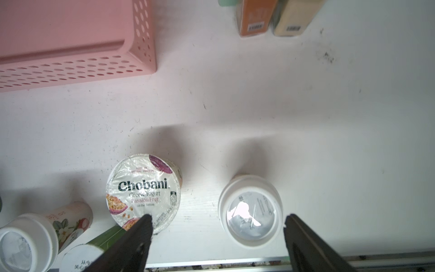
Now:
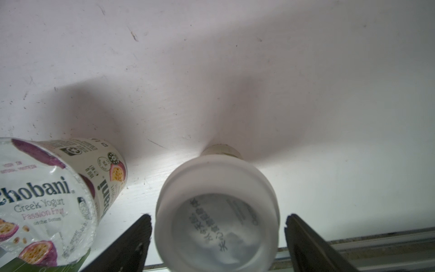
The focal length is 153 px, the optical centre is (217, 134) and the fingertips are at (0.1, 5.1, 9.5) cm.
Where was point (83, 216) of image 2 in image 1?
[170, 203]
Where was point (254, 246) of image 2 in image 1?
[268, 227]
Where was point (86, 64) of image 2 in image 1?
[174, 116]
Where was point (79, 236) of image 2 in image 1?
[164, 216]
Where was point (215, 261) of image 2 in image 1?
[248, 235]
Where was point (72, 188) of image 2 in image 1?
[169, 185]
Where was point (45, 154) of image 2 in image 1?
[163, 164]
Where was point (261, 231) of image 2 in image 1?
[272, 218]
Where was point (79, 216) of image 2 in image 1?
[168, 203]
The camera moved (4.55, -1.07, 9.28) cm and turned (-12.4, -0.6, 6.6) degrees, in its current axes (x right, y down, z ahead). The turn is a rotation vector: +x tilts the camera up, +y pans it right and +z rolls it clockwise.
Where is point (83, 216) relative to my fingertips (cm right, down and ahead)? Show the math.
Match in image 1: (170, 203)
Lens distortion: small
Corrected for the turn = (170, 203) rotated by (12.4, 0.6, -6.6) degrees = (181, 170)
Parallax in x = 181 − 83 = 98 px
Pixels from centre = 181 − 217 = -36 px
Depth = (focal length × move right − pixels from centre × move ahead) / parallax = (153 × 4.55 − (-36) × 9.28) / 98 = (696.15 − (-334.08)) / 98 = 1030.23 / 98 = 10.5 cm
Right of the camera ≈ -9.3 cm
Down from the camera ≈ 5.2 cm
Offset = (right, down, depth) − fingertips = (-9.3, 5.2, 10.5) − (0.1, 5.1, 9.5) = (-9.4, 0.1, 1.0) cm
Between the fingers? no
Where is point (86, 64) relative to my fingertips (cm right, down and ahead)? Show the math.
Match in image 1: (174, 116)
Lens distortion: small
Corrected for the turn = (174, 116) rotated by (12.4, 0.6, -6.6) degrees = (170, 87)
Parallax in x = 170 − 86 = 84 px
Pixels from centre = 170 − 217 = -47 px
Depth = (focal length × move right − pixels from centre × move ahead) / parallax = (153 × 4.55 − (-47) × 9.28) / 84 = (696.15 − (-436.16)) / 84 = 1132.31 / 84 = 13.5 cm
Right of the camera ≈ -11.6 cm
Down from the camera ≈ -5.8 cm
Offset = (right, down, depth) − fingertips = (-11.6, -5.8, 13.5) − (0.1, 5.1, 9.5) = (-11.7, -10.9, 4.0) cm
Between the fingers? no
